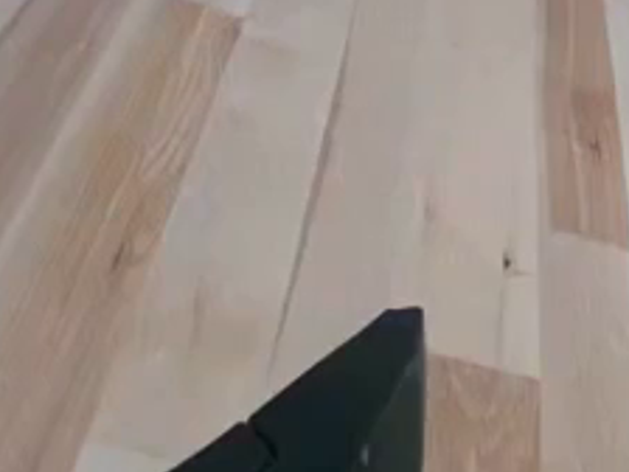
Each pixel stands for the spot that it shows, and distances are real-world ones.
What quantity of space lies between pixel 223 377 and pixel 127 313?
1.40 inches

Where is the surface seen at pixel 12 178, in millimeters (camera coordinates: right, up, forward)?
(-96, 19, 317)

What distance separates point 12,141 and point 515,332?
18.4cm

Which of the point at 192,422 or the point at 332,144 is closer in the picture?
the point at 192,422

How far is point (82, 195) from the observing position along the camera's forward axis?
1.046 feet

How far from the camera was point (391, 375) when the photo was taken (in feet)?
0.277

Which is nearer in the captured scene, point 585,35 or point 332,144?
point 332,144

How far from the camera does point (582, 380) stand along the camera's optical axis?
31.4cm

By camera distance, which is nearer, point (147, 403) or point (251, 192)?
point (147, 403)

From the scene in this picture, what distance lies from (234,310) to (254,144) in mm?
78

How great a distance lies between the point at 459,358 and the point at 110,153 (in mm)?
140

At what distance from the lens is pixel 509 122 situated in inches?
15.85

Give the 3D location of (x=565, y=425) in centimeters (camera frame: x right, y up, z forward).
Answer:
(8.5, -6.4, 30.0)

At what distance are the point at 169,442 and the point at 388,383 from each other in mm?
196

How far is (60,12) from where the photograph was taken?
14.78 inches

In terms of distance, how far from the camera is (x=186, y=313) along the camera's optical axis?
11.72 inches

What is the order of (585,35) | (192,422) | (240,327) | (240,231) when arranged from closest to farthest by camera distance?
(192,422) < (240,327) < (240,231) < (585,35)

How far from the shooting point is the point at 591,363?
32.1 cm

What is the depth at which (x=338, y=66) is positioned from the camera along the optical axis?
0.398m

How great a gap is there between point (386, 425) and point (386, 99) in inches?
12.61

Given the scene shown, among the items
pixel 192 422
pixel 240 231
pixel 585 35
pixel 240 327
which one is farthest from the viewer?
pixel 585 35

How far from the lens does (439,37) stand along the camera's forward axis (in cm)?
43.0

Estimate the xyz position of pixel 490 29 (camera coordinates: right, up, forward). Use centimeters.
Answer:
(8.8, 10.4, 44.8)
